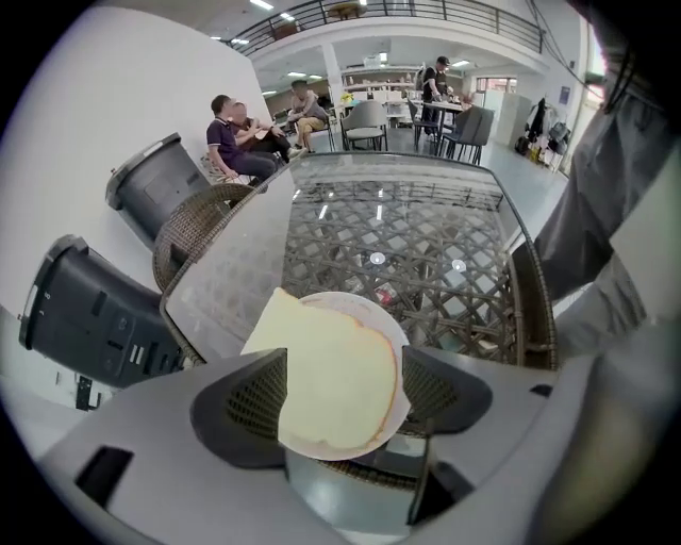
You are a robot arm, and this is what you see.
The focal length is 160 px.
Measured from the camera, point (200, 257) is 0.279 metres away.
The front-to-back separation from point (414, 301) back to point (477, 242) is 0.029 metres.
In this image, the depth of point (216, 143) is roughly 0.960 metres.
Point (295, 182) sits 0.389 metres from the camera.
Along the optical axis, point (421, 172) is offset behind point (196, 320) by 0.127 metres.
The distance of point (477, 242) from point (196, 320) is about 0.465 metres.
A straight line from point (414, 301) to point (216, 143) would be 1.840 metres long.
Point (295, 182) and point (200, 257) sit about 0.294 metres from each other.
